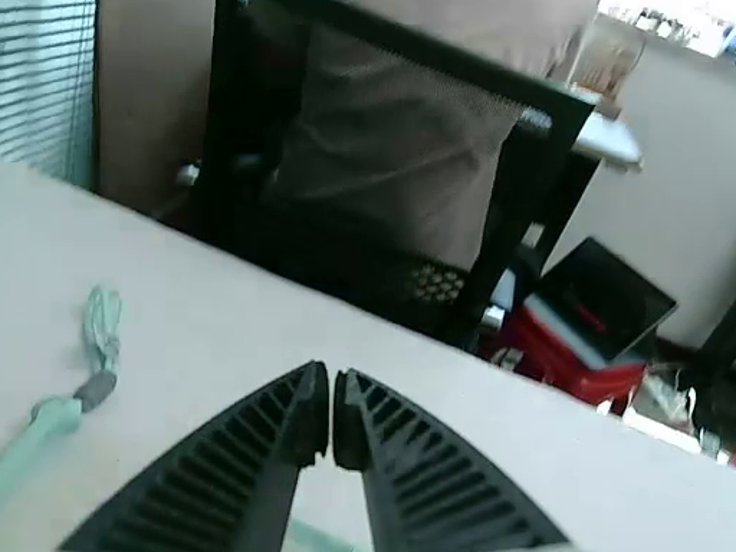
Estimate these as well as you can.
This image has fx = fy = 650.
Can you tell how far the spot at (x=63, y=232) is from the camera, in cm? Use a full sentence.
In this image, the depth of the spot at (x=63, y=232) is roughly 59.0 centimeters.

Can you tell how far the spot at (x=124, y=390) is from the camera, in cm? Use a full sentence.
In this image, the depth of the spot at (x=124, y=390) is roughly 46.4 centimeters.

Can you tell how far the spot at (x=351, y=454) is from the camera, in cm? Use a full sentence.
In this image, the depth of the spot at (x=351, y=454) is roughly 12.4 centimeters.

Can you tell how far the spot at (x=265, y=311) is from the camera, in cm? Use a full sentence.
In this image, the depth of the spot at (x=265, y=311) is roughly 59.3 centimeters.

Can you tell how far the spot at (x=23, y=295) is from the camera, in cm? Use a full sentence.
In this image, the depth of the spot at (x=23, y=295) is roughly 50.8 centimeters.

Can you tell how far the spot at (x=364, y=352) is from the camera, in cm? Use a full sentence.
In this image, the depth of the spot at (x=364, y=352) is roughly 58.9 centimeters.

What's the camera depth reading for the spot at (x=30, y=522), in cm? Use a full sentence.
The distance between the lens and the spot at (x=30, y=522) is 36.3 centimeters.

